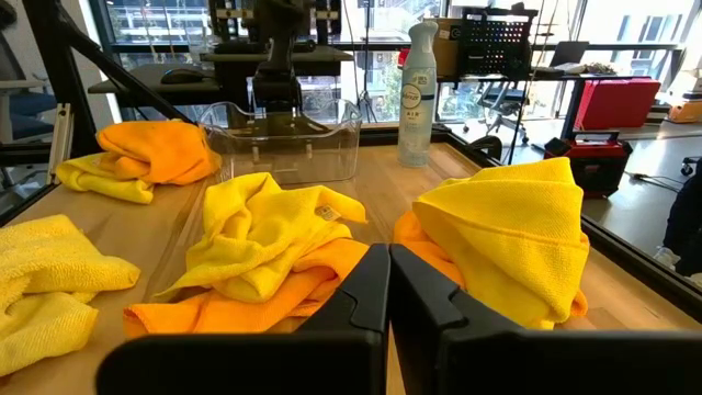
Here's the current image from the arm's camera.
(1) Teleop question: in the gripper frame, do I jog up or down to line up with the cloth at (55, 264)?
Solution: down
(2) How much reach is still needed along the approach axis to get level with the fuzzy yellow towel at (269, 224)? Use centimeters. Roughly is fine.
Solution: 23 cm
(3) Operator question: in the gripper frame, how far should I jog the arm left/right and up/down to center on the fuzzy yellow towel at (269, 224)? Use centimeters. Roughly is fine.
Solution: 10 cm to the left, 9 cm down
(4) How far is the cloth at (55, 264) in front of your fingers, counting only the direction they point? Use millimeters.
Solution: 173 mm
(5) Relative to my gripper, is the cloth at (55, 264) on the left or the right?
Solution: left
